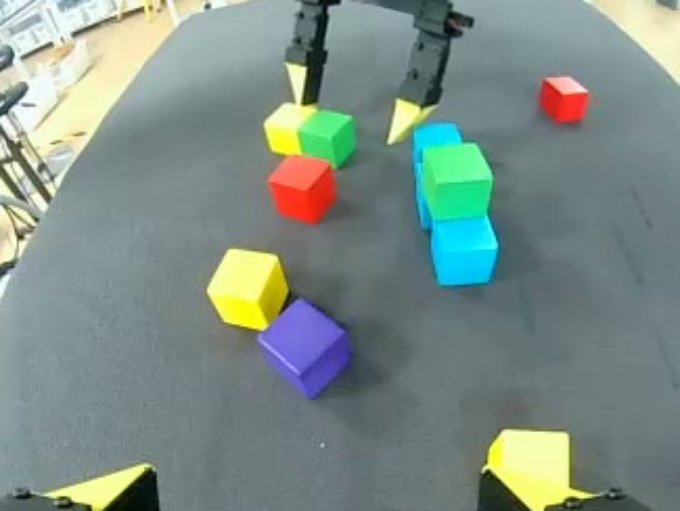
(1) The point at [400, 204] and the point at [459, 388]: distance?
(A) 131 mm (B) 276 mm
Solution: A
(2) The point at [174, 220] and the point at [28, 124]: distance?
(A) 2869 mm (B) 5881 mm (C) 1399 mm (D) 12056 mm
Solution: A
(3) The point at [471, 285] and the point at [628, 124]: distance?
(A) 155 mm (B) 433 mm (C) 259 mm
Solution: C
(4) Please report the distance between the lens and the point at [400, 204].
(A) 287 mm (B) 562 mm (C) 147 mm
Solution: A
